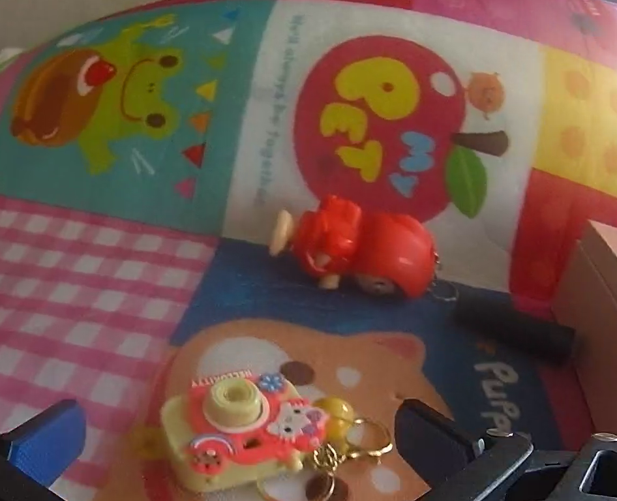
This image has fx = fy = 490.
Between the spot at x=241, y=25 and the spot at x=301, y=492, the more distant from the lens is the spot at x=241, y=25.
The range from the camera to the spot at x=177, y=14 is 33.8 cm.
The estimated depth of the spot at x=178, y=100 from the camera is 31.6 cm.
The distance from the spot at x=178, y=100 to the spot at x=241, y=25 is 7.4 cm.
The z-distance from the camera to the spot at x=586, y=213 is 31.7 cm.
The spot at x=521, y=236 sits 32.3 cm from the camera.
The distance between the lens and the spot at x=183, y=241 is 30.9 cm.
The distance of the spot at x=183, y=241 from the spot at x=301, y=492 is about 19.0 cm.
